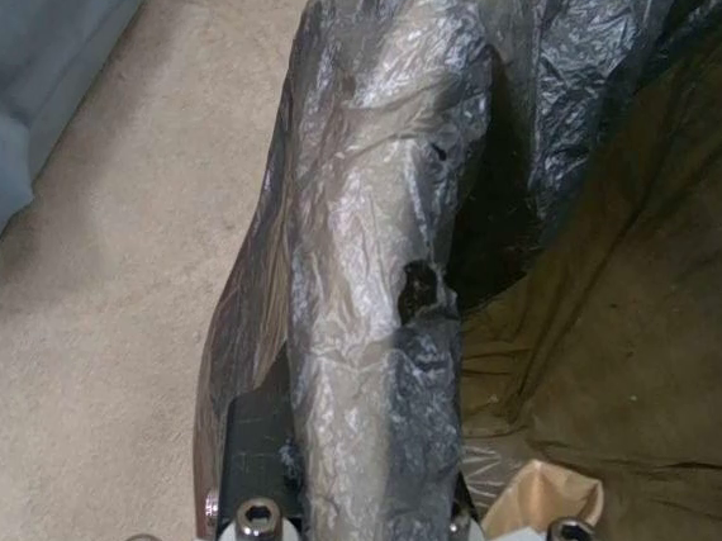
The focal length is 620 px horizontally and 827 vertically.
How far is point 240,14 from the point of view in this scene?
90.9 centimetres

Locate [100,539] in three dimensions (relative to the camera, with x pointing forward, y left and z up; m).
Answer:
(0.480, 0.216, -0.167)

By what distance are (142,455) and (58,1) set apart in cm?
33.9

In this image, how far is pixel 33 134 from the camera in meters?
0.600

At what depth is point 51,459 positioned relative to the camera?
1.659 feet

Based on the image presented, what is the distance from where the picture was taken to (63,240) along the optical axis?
0.632m

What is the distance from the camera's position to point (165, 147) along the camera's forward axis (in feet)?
2.431

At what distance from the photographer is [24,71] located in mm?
537

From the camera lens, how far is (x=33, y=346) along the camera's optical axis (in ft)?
1.817

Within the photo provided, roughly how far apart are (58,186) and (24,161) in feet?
0.553

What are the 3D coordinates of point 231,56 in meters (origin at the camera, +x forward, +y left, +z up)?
(0.856, 0.182, 0.221)

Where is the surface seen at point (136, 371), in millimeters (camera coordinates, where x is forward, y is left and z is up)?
(570, 216, -73)

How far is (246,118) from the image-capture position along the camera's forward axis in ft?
2.602

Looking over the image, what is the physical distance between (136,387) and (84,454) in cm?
6.9

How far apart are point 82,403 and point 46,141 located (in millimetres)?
237

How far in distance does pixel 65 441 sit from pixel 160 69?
0.437 metres

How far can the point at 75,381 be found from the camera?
54.6cm

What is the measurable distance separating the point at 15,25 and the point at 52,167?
197mm
